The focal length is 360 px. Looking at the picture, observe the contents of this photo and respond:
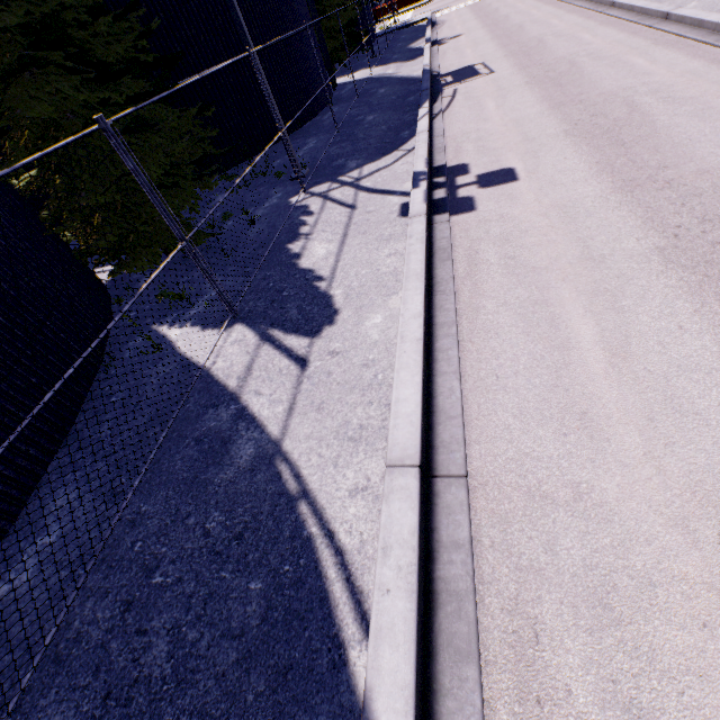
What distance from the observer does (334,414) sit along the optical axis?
4.66 metres

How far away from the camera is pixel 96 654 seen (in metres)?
3.21

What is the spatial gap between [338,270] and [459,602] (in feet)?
19.2

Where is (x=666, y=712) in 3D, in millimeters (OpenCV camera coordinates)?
(1805, 2076, 2119)

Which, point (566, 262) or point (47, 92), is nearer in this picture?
point (566, 262)

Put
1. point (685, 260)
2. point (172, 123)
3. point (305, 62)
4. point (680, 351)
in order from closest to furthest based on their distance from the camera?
point (680, 351) < point (685, 260) < point (172, 123) < point (305, 62)

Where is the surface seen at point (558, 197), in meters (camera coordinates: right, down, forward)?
(3.45, -2.83, 6.26)

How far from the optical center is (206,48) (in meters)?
12.5

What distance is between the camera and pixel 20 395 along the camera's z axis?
5008 mm

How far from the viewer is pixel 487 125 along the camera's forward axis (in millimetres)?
9711

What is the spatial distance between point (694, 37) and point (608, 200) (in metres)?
8.56

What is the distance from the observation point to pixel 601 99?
8.66 metres

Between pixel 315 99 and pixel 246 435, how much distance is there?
17879 millimetres

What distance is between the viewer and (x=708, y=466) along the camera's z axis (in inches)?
114

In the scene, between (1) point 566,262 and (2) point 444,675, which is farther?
(1) point 566,262

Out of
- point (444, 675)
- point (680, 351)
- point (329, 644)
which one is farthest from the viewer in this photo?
point (680, 351)

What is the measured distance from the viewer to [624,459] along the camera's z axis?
3113 millimetres

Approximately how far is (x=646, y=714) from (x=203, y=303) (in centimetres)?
770

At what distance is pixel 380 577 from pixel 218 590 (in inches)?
71.6

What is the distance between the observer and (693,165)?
5.74 m

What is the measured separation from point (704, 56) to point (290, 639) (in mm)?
14181

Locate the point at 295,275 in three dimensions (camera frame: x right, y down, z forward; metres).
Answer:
(-1.28, -1.68, 7.13)

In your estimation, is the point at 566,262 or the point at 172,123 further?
the point at 172,123
